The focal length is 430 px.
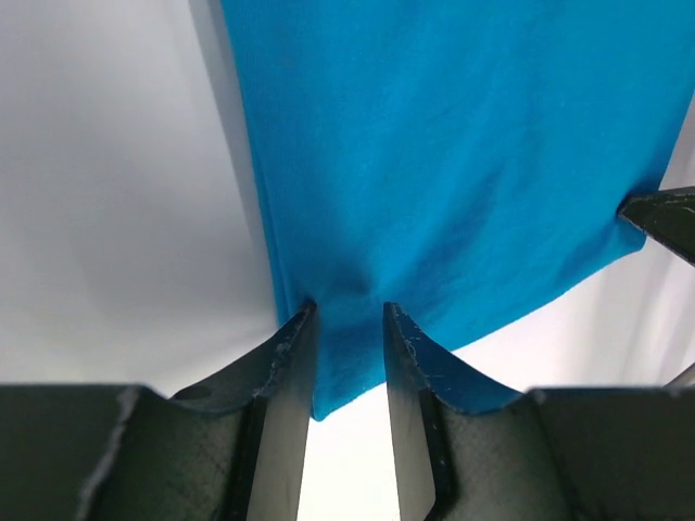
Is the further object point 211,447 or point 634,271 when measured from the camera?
point 634,271

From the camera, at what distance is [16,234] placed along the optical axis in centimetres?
9.7

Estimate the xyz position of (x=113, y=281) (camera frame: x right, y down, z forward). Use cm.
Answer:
(-6.3, 0.5, 11.2)

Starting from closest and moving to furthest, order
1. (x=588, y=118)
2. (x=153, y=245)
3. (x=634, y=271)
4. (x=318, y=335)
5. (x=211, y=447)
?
(x=211, y=447) < (x=153, y=245) < (x=318, y=335) < (x=588, y=118) < (x=634, y=271)

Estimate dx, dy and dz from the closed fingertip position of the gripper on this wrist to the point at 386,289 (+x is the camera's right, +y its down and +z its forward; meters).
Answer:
(0.015, -0.008, 0.009)

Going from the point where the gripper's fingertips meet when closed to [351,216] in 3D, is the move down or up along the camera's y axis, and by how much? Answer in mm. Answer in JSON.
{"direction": "up", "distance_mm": 33}

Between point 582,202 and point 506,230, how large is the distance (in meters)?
0.055

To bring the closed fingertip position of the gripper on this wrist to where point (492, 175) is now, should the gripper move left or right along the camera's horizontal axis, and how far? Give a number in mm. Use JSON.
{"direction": "right", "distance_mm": 58}

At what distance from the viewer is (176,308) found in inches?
4.86

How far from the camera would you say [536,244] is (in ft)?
0.637

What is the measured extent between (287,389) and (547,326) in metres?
0.215

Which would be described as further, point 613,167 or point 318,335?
point 613,167

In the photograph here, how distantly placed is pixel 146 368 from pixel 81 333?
21 millimetres

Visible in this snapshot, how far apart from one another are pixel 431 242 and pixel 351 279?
0.036 meters

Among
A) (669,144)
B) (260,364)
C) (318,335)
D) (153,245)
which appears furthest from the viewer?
(669,144)

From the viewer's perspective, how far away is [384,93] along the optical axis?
0.130 metres

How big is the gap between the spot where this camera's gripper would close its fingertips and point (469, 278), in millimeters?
60

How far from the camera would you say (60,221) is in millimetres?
101

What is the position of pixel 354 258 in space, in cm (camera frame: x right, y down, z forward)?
(0.2, -0.1, 14.6)

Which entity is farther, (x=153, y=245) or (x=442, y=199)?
(x=442, y=199)

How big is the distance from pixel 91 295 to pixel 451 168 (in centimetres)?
12.1

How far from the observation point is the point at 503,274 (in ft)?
0.617

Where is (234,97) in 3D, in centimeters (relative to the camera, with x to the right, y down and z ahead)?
(-3.0, -4.4, 11.1)

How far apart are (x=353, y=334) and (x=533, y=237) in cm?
9.6

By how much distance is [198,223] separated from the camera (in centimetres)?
11.8

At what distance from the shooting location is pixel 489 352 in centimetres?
22.4

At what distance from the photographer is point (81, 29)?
91mm
